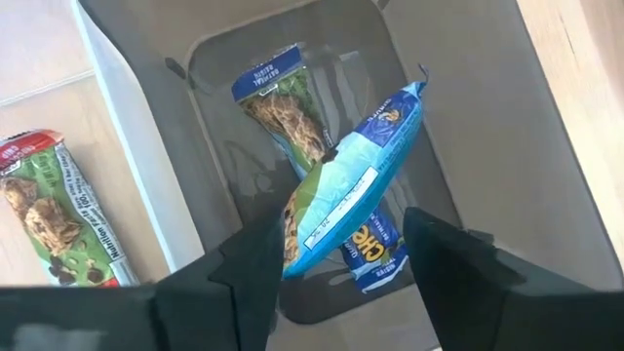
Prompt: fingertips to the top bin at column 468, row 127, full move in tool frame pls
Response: right: 7.1 centimeters, up: 2.2 centimeters, forward: 6.5 centimeters

